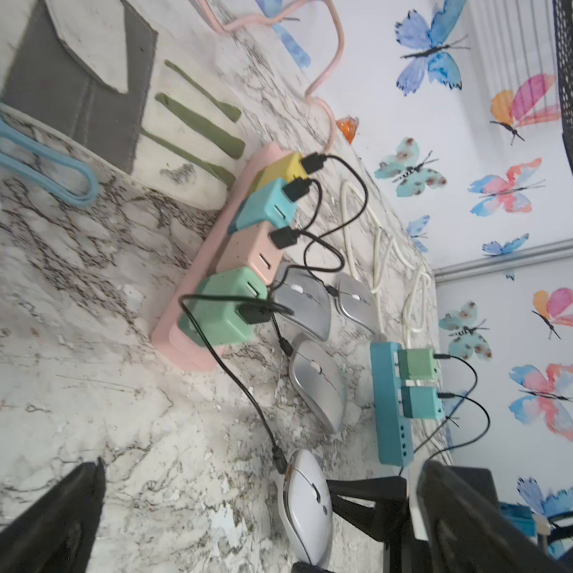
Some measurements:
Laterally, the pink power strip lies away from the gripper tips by 0.045 m to the left.
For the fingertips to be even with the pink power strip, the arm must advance 0.108 m.
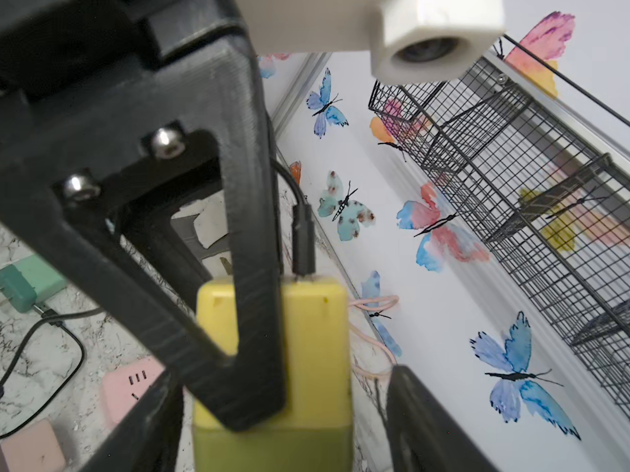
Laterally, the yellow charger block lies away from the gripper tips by 0.004 m to the right.
